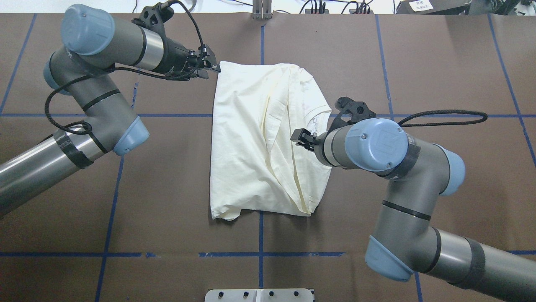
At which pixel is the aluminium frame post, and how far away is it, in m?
(261, 9), 0.991 m
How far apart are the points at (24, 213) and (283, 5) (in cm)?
112.1
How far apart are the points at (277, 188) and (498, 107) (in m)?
0.749
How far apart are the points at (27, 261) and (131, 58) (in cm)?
61.4
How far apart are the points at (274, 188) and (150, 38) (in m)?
0.462
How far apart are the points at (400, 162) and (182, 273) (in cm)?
59.3
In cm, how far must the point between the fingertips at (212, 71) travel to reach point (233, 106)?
16.7
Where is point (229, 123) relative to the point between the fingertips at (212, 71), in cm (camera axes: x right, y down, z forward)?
2.5, 11.9, 12.1
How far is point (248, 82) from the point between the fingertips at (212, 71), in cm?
18.1
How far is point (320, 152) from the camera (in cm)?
57.7
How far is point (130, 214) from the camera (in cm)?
78.9
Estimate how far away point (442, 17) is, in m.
1.039
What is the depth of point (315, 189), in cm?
80.9
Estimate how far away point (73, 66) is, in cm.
50.7
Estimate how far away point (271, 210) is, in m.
0.795
